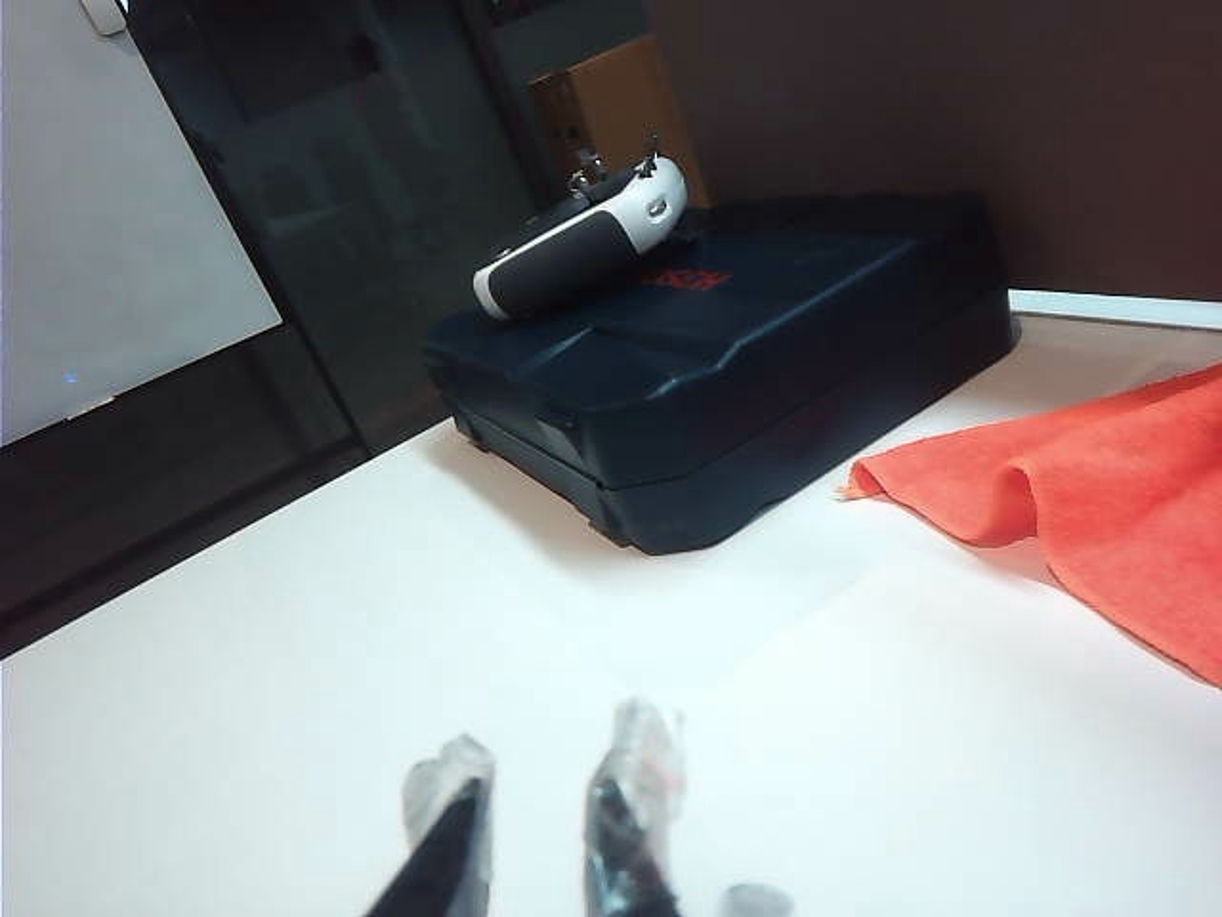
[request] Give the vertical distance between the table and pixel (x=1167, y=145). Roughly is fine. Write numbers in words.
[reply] ten centimetres
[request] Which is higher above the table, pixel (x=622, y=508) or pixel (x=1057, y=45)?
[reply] pixel (x=1057, y=45)
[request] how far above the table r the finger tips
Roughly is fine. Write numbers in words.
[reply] sixteen centimetres
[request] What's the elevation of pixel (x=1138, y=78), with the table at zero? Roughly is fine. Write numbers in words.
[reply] fourteen centimetres
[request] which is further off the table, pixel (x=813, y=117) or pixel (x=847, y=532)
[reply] pixel (x=813, y=117)
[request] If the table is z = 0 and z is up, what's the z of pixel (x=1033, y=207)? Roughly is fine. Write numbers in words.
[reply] eight centimetres
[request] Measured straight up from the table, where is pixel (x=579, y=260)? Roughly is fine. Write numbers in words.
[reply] twelve centimetres
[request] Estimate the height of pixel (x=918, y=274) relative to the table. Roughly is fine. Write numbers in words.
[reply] seven centimetres
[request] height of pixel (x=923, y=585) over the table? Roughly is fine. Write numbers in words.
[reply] zero centimetres
